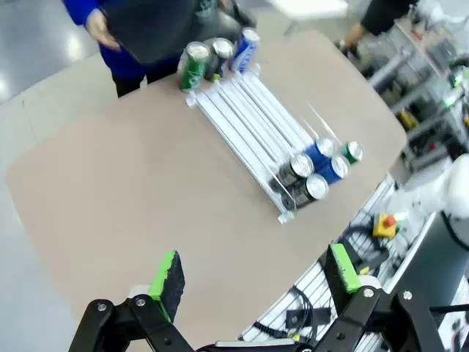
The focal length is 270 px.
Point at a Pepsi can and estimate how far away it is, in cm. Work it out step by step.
Pixel: (335, 169)
Edges: (327, 161), (342, 178)
Size in pixels = √((342 − 327)² + (178 − 161)²) = 23 px
Physical size ≈ 4.6 cm
Depth = focal length × physical size / size in pixels = 270 × 4.6 / 23 = 54.0 cm
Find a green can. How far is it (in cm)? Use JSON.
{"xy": [352, 149], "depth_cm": 55.6}
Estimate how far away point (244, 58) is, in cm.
66.6
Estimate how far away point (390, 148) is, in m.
0.832
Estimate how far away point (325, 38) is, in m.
0.943
